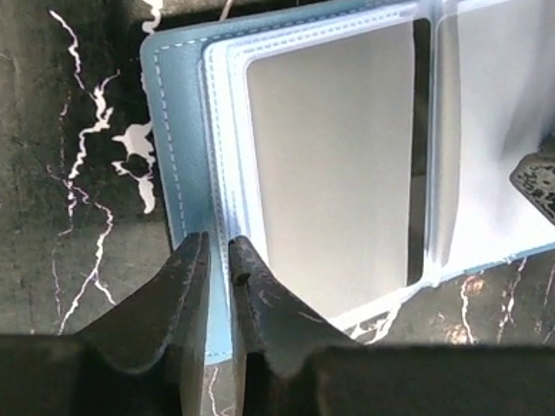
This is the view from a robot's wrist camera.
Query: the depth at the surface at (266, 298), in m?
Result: 0.100 m.
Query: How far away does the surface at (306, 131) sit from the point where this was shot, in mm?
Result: 146 mm.
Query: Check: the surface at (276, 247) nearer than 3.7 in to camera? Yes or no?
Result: No.
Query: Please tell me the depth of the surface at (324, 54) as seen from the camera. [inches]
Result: 5.5 in.
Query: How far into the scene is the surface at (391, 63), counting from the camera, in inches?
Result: 5.8 in.
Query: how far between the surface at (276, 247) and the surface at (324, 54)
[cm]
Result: 5.4 cm.
